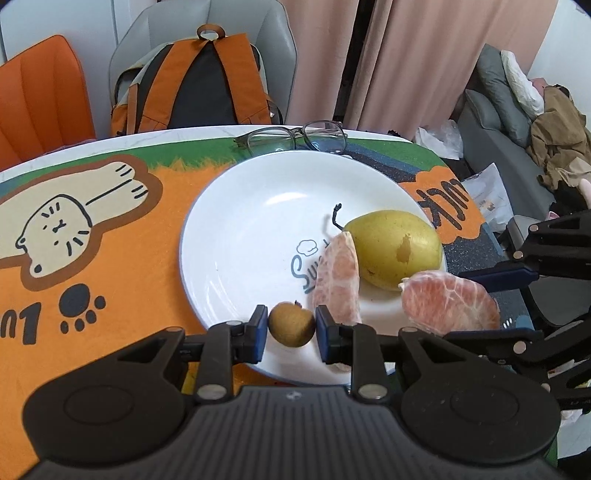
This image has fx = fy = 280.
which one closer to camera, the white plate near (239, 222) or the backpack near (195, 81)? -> The white plate
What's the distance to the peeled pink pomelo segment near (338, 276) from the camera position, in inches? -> 7 inches
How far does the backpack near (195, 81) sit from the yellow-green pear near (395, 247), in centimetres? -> 51 centimetres
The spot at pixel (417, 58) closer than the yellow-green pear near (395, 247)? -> Nope
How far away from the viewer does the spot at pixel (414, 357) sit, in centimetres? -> 7 centimetres
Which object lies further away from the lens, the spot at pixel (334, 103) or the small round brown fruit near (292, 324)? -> The spot at pixel (334, 103)
